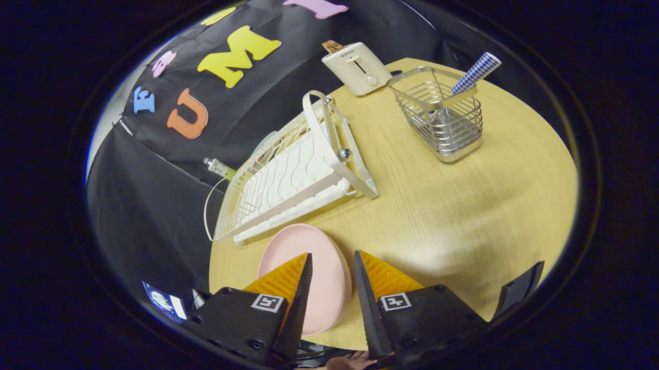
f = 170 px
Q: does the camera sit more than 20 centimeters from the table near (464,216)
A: No
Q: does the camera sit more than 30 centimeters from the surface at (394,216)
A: No
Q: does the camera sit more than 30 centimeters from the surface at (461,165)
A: No
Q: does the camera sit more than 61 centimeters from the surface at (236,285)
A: No
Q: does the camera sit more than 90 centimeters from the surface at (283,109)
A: No
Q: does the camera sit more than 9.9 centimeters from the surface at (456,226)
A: Yes
